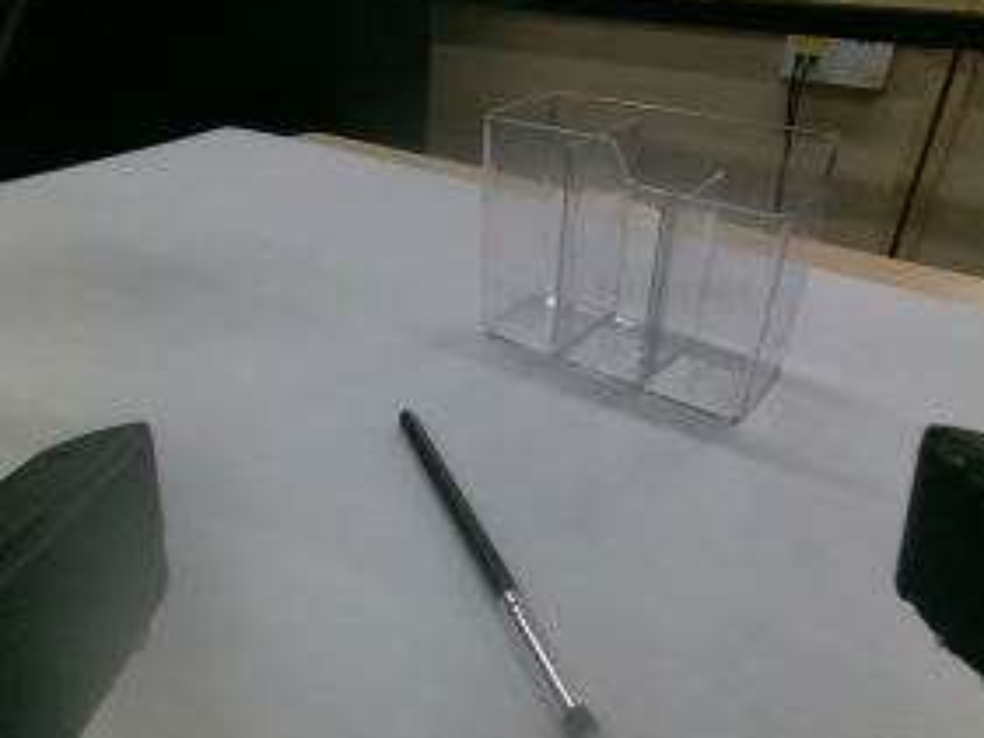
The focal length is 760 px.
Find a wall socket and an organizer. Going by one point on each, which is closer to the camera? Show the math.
Wall socket: pixel (852, 61), depth: about 125.9 cm
Organizer: pixel (656, 204), depth: about 27.6 cm
Compare the depths: 27.6 < 125.9
Closer: organizer
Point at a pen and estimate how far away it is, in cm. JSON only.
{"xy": [579, 722], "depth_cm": 18.6}
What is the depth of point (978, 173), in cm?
124.7
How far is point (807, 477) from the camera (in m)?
0.27
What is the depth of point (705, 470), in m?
0.27
